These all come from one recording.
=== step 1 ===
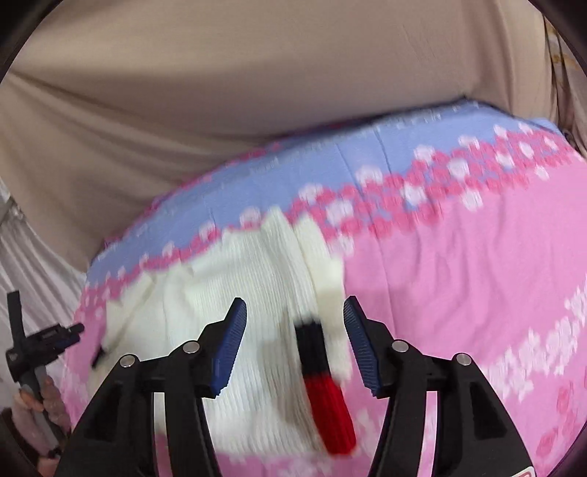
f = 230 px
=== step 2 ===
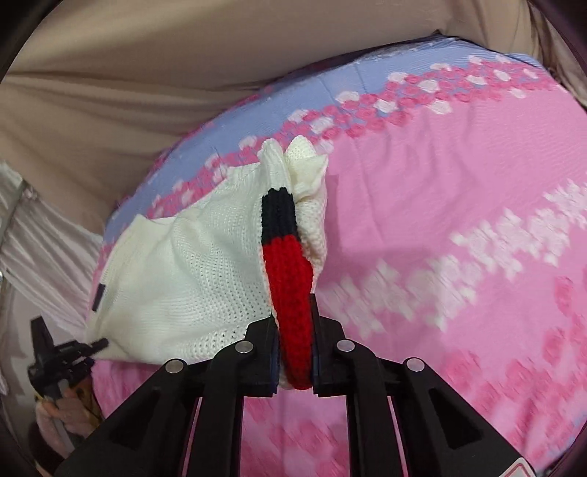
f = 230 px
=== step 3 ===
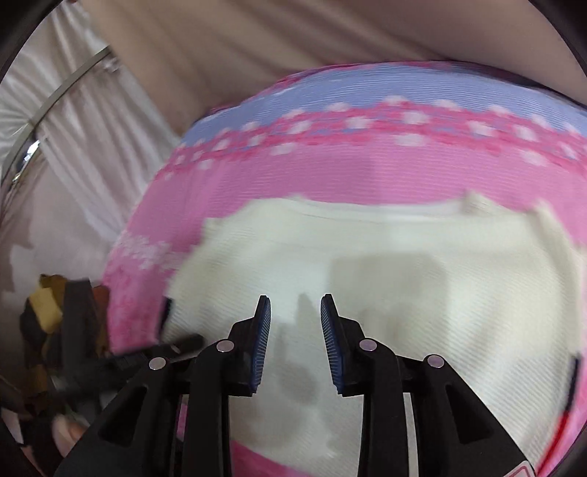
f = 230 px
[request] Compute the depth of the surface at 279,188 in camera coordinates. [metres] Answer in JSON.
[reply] {"answer_m": 0.296}
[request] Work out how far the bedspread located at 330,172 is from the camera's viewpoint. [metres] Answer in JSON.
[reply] {"answer_m": 0.276}
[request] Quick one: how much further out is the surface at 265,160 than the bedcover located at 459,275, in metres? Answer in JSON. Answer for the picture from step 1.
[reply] {"answer_m": 0.279}
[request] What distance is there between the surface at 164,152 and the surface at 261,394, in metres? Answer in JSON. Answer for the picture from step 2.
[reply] {"answer_m": 0.774}
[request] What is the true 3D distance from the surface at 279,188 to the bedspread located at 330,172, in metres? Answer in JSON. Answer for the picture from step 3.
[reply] {"answer_m": 0.071}
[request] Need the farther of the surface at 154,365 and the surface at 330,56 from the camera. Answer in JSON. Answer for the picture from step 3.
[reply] {"answer": "surface at 330,56"}
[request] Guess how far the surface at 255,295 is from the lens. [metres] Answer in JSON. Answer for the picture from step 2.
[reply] {"answer_m": 0.148}
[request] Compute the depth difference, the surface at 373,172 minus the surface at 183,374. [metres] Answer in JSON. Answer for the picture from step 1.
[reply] {"answer_m": 0.250}
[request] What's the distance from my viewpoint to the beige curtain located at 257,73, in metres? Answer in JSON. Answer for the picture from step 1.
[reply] {"answer_m": 0.308}
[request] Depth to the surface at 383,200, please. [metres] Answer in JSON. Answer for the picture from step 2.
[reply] {"answer_m": 0.218}
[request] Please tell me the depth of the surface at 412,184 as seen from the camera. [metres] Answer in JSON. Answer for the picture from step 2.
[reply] {"answer_m": 0.209}
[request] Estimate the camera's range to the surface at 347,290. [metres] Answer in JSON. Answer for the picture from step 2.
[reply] {"answer_m": 0.198}
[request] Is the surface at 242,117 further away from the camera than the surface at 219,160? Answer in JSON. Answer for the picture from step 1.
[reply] {"answer": false}
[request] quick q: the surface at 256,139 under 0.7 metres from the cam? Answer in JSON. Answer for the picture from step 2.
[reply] {"answer": true}
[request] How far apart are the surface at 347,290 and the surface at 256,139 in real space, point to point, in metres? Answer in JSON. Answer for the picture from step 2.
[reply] {"answer_m": 0.309}
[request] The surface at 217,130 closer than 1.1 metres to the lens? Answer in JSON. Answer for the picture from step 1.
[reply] {"answer": true}
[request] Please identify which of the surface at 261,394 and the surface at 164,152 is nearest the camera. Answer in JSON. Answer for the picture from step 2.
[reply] {"answer": "surface at 261,394"}
